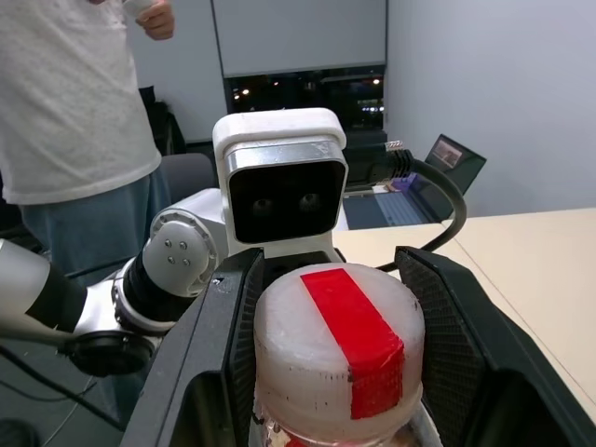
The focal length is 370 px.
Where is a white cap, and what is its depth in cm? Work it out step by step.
Position in the image: (340, 326)
Edges: (256, 352), (422, 352)
Size in pixels = 422 - 256 = 166 px
Actual size ≈ 3.4 cm
Depth = focal length · actual size / size in pixels = 370 · 3.4 / 166 = 7.6 cm
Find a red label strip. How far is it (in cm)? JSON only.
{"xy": [371, 346], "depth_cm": 7.1}
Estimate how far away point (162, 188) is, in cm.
93.2
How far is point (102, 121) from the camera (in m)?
0.819
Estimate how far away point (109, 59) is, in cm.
82.3
